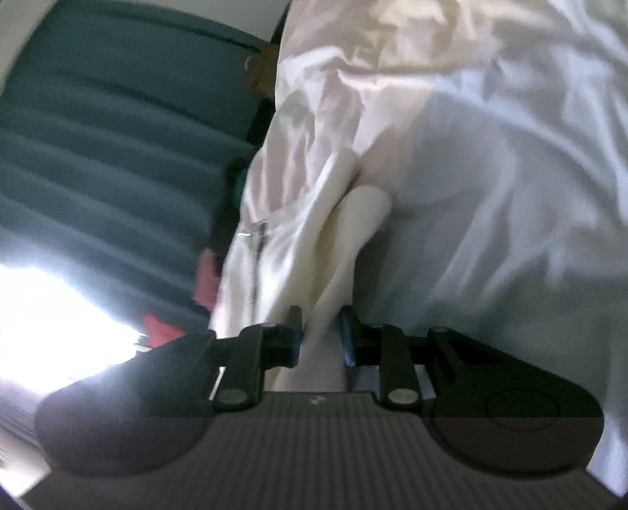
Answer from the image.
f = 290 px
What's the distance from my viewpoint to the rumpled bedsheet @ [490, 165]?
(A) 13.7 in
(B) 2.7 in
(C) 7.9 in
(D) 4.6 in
(D) 4.6 in
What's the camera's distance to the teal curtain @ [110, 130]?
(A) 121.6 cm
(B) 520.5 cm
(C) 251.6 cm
(A) 121.6 cm
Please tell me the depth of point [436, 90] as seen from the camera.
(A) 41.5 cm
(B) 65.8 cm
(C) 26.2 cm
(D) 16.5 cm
(D) 16.5 cm
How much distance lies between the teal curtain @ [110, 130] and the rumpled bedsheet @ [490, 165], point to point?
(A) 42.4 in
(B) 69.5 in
(B) 69.5 in
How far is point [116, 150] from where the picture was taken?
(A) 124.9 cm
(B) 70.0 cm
(A) 124.9 cm
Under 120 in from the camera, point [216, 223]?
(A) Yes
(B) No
(A) Yes
